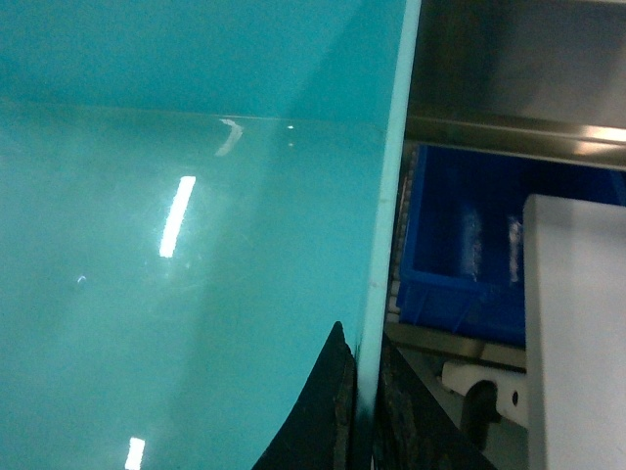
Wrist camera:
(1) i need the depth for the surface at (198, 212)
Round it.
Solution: ~0.21 m
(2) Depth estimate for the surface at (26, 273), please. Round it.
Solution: ~0.21 m
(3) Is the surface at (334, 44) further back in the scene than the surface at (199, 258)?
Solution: no
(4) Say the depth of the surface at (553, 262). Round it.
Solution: ~0.32 m
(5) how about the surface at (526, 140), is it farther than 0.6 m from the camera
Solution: no
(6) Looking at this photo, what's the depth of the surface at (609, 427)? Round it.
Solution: ~0.26 m
